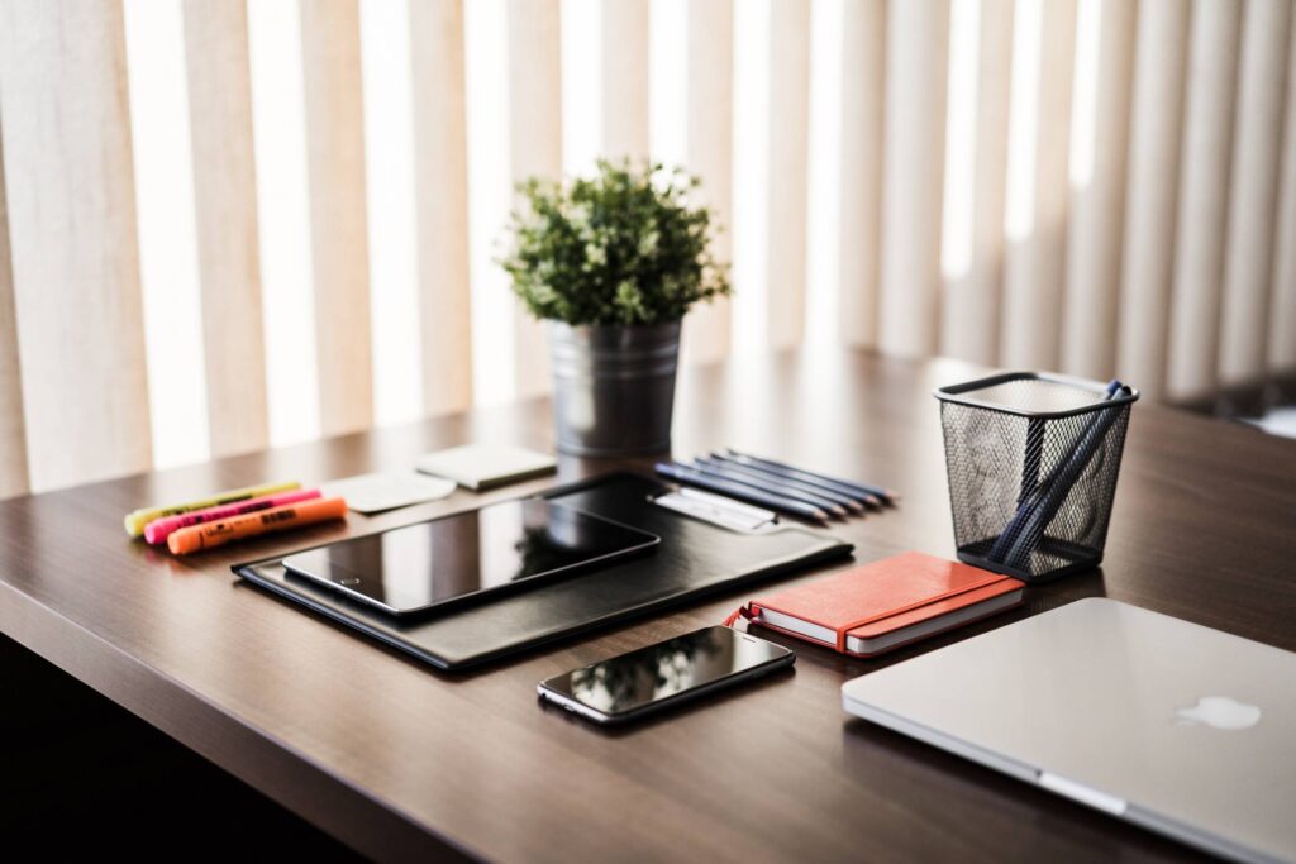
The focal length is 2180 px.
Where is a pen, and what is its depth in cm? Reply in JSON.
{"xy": [1053, 490], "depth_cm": 119.0}
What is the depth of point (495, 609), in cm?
114.9
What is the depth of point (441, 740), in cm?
101.1
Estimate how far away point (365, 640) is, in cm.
112.1
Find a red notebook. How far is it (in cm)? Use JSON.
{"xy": [885, 604], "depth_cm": 113.3}
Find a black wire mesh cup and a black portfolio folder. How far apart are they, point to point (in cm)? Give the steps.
Black wire mesh cup: at (1032, 471), depth: about 118.9 cm
Black portfolio folder: at (582, 592), depth: about 117.1 cm
Gap in the image plane: about 25.3 cm
Depth gap = 118.9 - 117.1 = 1.8 cm
Total distance = sqrt(gap in the image plane^2 + depth gap^2) = sqrt(25.3^2 + 1.8^2) = 25.4 cm
